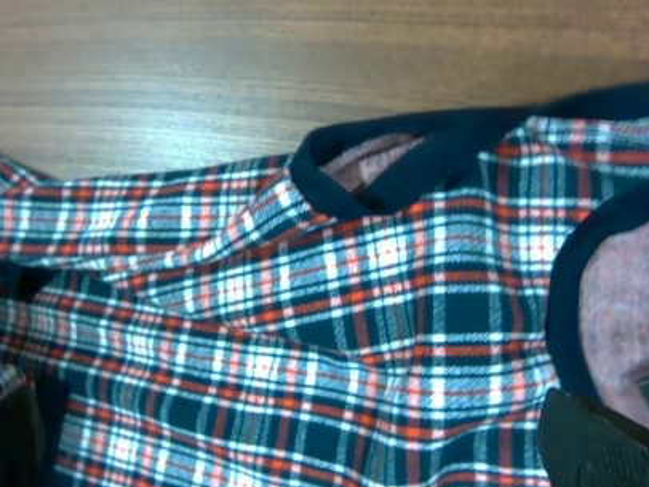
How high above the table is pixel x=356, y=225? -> 2.5 cm
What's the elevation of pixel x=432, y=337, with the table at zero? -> 2.8 cm
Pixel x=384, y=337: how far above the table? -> 2.1 cm
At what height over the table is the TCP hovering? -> 20.1 cm
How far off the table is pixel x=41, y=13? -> 0.0 cm
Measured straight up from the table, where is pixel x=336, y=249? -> 2.5 cm
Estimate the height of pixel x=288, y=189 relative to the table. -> 4.9 cm
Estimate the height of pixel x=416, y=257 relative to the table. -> 2.7 cm
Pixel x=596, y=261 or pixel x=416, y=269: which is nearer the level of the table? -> pixel x=596, y=261
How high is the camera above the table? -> 29.4 cm
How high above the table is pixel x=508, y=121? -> 2.0 cm
